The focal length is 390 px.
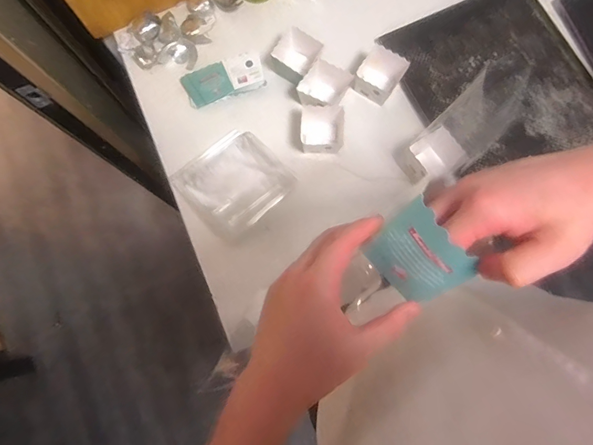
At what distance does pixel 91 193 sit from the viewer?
181.7 cm

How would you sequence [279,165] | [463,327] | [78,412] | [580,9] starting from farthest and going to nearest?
[78,412]
[580,9]
[279,165]
[463,327]

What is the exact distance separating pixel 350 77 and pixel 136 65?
1.676 ft

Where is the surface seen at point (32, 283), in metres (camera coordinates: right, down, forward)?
(-1.149, 0.266, 1.686)

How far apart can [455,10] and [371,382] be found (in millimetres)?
954

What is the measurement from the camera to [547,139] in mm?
896

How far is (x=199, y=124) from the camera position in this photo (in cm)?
90.0

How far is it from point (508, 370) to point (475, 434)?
5.6cm

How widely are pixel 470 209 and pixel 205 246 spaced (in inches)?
25.36

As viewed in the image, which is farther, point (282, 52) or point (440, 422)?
point (282, 52)

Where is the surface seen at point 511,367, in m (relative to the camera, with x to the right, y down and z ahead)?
(0.156, 0.105, 0.281)

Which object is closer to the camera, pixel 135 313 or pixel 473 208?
pixel 473 208

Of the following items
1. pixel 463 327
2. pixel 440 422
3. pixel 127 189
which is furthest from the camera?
pixel 127 189

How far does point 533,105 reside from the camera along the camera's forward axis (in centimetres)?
91.6

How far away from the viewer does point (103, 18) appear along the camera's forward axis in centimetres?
91.9

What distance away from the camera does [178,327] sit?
5.602ft

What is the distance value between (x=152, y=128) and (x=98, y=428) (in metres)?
1.272

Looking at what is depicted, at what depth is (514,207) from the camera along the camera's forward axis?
0.279m

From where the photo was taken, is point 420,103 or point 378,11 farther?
point 378,11

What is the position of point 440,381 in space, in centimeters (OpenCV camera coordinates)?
(11.4, 12.6, 30.6)

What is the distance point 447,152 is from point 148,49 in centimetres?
75.5

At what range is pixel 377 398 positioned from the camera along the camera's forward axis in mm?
337

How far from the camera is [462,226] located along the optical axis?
29.2 cm
